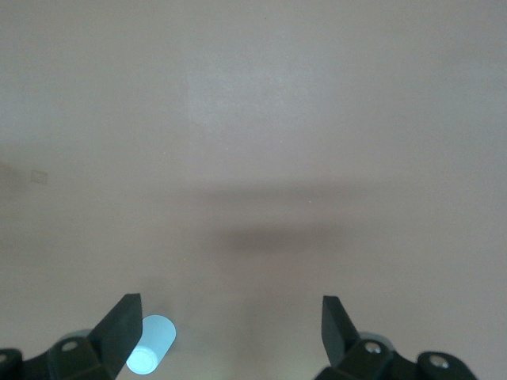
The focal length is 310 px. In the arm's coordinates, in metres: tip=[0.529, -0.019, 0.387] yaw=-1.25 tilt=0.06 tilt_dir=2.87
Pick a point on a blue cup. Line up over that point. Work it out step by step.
Blue cup: pixel (151, 355)
Going straight down, the gripper lands at: (254, 189)
Offset right in the picture ≈ -0.170 m
Offset up in the picture ≈ -0.260 m
Picture right, in the arm's axes = (cos(yaw), sin(yaw)) = (cos(-1.25), sin(-1.25)) = (0.315, -0.949)
Picture up, in the arm's axes = (-sin(yaw), cos(yaw)) = (0.949, 0.315)
Move = offset right × picture right + offset up × picture up = -0.170 × (0.315, -0.949) + (-0.260) × (0.949, 0.315) = (-0.300, 0.079) m
New position = tip + move = (0.529, -0.019) + (-0.300, 0.079) = (0.229, 0.060) m
Distance to move = √((-0.300)² + 0.079²) = 0.310 m
Already lined up (within 0.02 m)? 0.310 ≥ 0.02, so no
